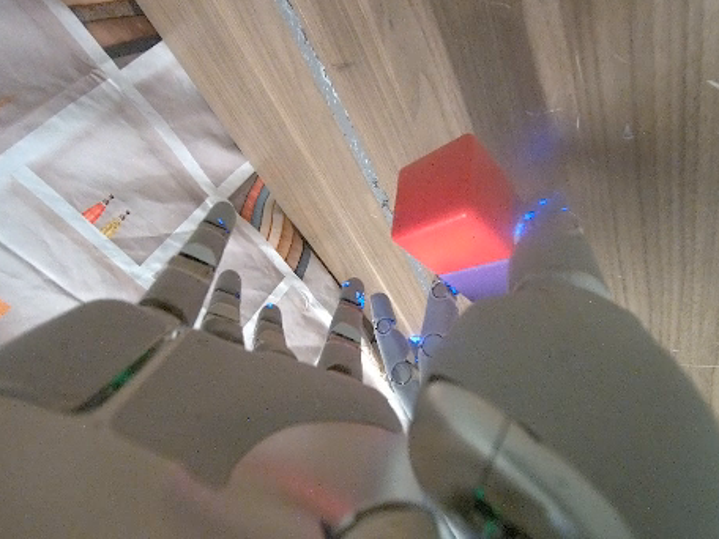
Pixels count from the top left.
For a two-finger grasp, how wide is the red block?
Roughly 5.6 cm.
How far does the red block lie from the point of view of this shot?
Roughly 14.5 cm.
